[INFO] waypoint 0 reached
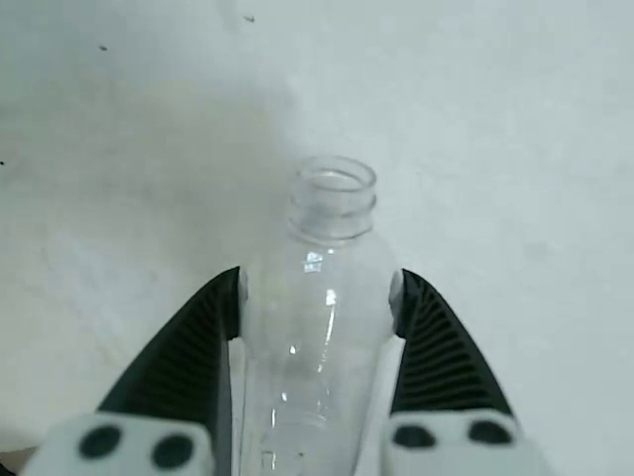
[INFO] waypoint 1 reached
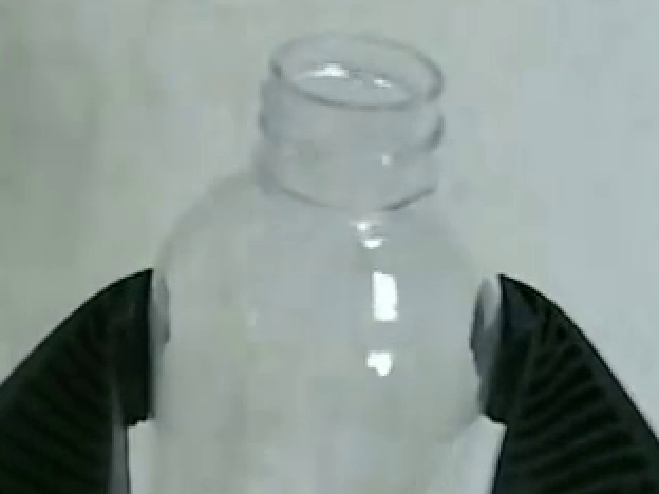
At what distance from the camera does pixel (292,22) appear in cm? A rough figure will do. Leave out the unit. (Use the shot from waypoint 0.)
12
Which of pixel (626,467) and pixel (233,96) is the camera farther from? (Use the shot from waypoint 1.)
pixel (233,96)
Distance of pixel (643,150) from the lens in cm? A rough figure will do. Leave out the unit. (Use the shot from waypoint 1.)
27
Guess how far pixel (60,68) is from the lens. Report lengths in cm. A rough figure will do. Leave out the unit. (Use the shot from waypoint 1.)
25
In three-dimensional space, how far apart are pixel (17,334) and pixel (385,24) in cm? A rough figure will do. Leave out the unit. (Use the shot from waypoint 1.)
13
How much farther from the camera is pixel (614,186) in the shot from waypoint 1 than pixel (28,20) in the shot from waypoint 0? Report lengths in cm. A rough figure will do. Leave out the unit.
14
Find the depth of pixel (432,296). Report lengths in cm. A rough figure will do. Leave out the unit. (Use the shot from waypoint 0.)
12
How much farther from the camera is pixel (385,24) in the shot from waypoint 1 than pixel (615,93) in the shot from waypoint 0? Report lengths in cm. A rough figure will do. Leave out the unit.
14
